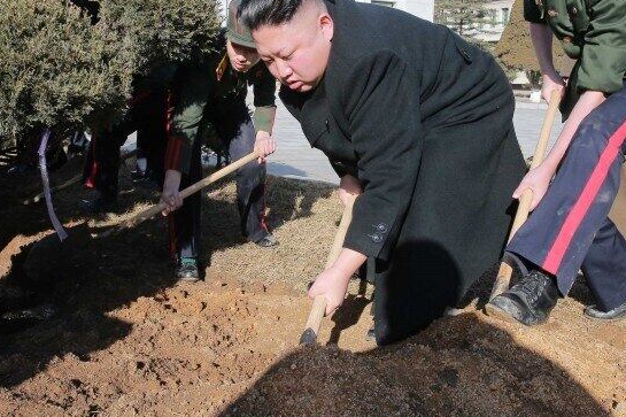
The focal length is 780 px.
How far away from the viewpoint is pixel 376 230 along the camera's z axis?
255cm

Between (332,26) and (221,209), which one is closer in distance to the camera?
(332,26)

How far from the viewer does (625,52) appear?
3.00 m

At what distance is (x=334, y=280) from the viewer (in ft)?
8.56

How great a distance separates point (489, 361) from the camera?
9.15 feet

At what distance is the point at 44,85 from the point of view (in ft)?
10.5

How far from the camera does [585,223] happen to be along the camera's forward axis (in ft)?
9.84

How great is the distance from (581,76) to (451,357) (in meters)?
1.20

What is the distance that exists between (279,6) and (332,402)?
120 centimetres

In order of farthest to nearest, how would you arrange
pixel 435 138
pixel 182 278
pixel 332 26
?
pixel 182 278 > pixel 435 138 > pixel 332 26

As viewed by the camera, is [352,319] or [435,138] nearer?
[435,138]

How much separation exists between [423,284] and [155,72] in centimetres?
223

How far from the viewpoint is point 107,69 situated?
3.44 metres

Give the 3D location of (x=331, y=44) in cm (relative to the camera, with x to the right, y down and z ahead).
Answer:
(6, -53, 252)

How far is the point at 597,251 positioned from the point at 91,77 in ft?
7.43

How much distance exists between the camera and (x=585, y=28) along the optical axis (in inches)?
123

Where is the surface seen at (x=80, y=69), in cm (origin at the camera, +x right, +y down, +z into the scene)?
(-101, -60, 333)

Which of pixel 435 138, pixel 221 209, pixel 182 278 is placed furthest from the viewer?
pixel 221 209

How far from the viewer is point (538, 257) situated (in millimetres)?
2960

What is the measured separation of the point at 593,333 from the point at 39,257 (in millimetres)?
3041

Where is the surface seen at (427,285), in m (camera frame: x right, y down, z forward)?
(0.45, 0.30, 3.13)

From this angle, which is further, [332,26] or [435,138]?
[435,138]

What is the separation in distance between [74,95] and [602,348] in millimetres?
2379
